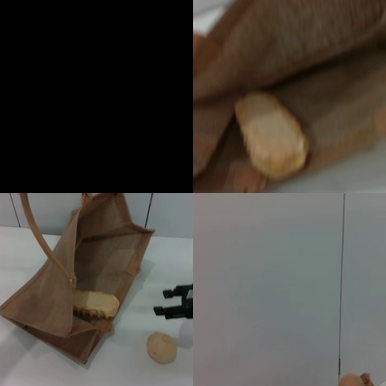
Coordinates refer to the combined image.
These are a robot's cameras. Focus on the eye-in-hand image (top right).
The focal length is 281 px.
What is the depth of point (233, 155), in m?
0.335
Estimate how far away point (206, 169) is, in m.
0.329
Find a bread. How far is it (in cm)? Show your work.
Location: (271, 134)
Opposite edges: (245, 148), (296, 120)
Span in the image = √((296 − 245)² + (148 − 120)²) = 58 px
Actual span ≈ 6.5 cm
Distance from the camera = focal length × actual span ÷ span in the image = 281 × 6.5 ÷ 58 = 31.5 cm
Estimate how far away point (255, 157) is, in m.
0.288
